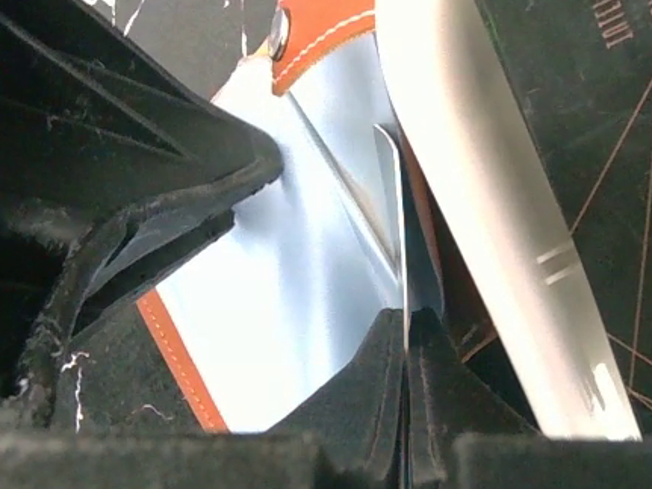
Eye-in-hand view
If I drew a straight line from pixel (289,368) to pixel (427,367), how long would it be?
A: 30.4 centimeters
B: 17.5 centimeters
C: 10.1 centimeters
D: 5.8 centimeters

C

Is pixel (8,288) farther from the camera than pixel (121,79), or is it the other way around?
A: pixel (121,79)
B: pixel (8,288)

A

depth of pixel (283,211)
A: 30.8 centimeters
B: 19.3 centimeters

B

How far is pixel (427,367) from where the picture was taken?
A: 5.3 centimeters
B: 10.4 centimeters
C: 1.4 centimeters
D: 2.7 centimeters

B

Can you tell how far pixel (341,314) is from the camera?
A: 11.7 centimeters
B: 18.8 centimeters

B

